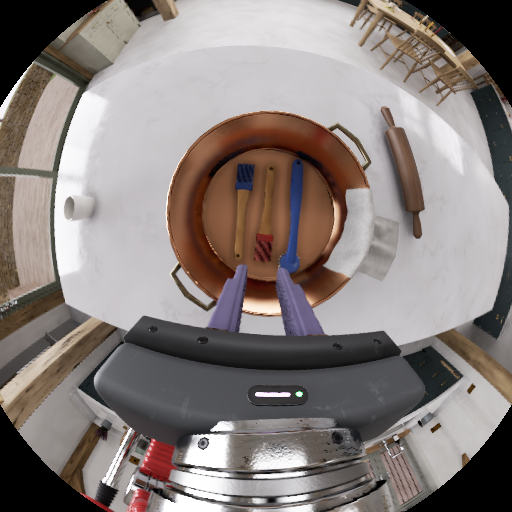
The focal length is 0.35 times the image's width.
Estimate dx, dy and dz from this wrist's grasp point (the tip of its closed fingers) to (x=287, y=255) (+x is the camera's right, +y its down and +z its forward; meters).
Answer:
(0.056, -0.024, 0.144)

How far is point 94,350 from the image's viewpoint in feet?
3.535

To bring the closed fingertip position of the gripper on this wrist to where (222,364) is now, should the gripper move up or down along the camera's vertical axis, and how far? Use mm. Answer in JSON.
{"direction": "down", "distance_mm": 16}

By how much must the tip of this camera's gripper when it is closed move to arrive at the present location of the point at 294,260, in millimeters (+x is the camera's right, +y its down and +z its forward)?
(70, -14, 146)

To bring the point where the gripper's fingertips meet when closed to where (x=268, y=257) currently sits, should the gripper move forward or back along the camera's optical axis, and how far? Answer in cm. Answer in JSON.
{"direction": "forward", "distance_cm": 18.0}

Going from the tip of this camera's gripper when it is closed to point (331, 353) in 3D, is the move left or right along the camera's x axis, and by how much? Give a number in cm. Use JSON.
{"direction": "right", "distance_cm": 2.5}

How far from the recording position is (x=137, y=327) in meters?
0.064

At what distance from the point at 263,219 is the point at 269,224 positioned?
0.64 inches

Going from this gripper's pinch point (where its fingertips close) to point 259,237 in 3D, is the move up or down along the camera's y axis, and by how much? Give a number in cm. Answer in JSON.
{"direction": "up", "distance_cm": 6.2}

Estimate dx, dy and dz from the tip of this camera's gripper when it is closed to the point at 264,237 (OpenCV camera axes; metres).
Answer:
(0.011, -0.062, 0.163)

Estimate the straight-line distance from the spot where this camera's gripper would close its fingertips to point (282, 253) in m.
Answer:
0.180

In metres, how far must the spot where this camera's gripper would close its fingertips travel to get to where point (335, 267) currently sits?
0.187

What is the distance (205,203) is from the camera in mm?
368

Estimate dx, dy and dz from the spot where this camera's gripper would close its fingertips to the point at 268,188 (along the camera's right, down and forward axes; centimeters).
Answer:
(1.9, -16.3, 14.4)

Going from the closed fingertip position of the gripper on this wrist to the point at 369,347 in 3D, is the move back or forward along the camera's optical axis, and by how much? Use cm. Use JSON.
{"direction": "back", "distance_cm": 14.3}

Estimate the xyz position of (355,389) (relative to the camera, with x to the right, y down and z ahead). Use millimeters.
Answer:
(34, 46, 42)

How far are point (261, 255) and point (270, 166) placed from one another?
0.191 m

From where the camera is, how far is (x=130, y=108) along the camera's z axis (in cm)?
30.6

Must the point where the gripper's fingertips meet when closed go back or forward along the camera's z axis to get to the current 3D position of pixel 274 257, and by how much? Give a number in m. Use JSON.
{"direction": "forward", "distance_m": 0.183}

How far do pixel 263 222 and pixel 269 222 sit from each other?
0.012 m
